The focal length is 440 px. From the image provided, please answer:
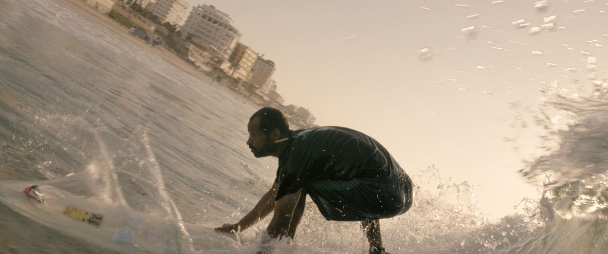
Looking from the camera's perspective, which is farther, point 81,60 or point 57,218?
point 81,60

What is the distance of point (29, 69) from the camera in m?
7.96

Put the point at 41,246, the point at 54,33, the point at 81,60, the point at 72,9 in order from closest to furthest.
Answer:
the point at 41,246
the point at 81,60
the point at 54,33
the point at 72,9

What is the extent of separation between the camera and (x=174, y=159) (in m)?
6.87

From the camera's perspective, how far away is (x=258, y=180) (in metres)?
9.78

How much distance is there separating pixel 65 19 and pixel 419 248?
3635 centimetres

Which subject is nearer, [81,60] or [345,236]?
[345,236]

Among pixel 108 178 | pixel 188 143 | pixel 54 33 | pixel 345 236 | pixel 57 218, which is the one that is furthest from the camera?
pixel 54 33

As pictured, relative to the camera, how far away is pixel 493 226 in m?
6.62

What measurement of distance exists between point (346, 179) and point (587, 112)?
3.12m

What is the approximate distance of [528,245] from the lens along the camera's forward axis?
515cm

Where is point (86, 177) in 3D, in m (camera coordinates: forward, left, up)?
(3.65, 1.82, -0.42)

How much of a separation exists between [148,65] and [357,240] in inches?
1397

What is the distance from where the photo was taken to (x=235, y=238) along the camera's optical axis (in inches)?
141

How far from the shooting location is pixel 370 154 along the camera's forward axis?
3.12m

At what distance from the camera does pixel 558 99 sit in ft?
17.6

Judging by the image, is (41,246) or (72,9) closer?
(41,246)

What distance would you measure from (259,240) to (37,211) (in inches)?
59.4

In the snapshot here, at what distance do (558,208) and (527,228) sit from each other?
1.29 meters

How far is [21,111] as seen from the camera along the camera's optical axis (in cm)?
492

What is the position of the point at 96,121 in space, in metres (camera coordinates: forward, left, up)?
(6.43, 3.05, 0.08)

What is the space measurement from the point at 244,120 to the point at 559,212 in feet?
106

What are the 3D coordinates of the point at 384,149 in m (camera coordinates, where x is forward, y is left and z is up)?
(3.37, -0.62, -0.17)
